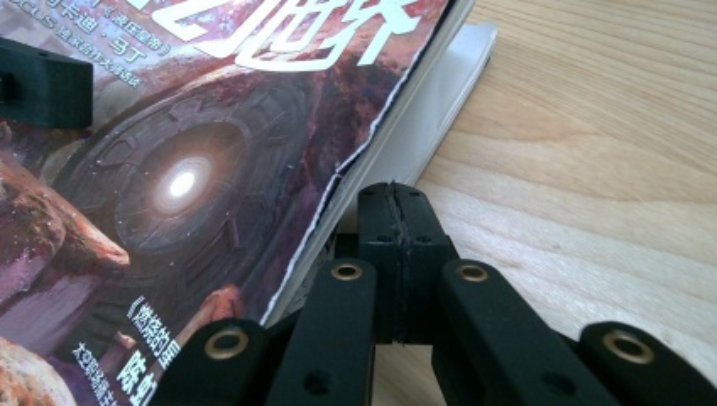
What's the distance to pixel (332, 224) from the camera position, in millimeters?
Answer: 87 millimetres.
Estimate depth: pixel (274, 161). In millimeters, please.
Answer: Approximately 95 millimetres.
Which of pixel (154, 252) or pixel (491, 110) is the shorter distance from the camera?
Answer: pixel (154, 252)
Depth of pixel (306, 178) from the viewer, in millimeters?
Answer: Pixel (306, 178) sits about 89 millimetres away.
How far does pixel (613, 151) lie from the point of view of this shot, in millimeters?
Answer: It's about 115 millimetres away.
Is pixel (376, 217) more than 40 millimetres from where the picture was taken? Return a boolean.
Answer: True
